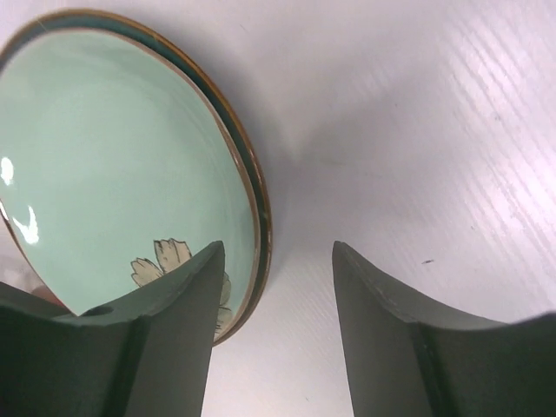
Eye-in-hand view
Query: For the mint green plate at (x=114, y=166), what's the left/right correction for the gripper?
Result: 3.9in to the left
